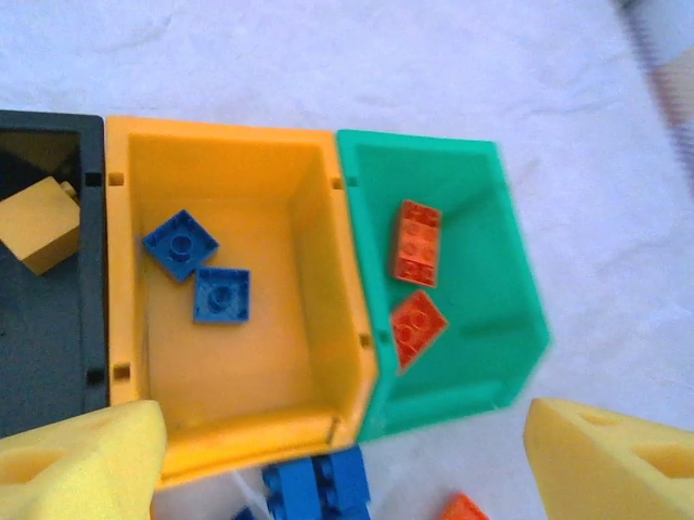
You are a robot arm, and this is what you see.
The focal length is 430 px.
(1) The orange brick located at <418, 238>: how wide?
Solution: Around 1.4 inches
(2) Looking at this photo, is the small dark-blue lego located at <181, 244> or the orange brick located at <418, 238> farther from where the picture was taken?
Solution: The orange brick
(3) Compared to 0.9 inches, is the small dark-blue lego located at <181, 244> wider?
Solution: Yes
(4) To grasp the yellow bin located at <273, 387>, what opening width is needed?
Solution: Around 4.7 inches
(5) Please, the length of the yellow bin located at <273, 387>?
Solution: Around 7.1 inches
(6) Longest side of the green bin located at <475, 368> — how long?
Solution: Around 7.1 inches
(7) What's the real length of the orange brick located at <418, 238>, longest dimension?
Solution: Around 2.3 inches
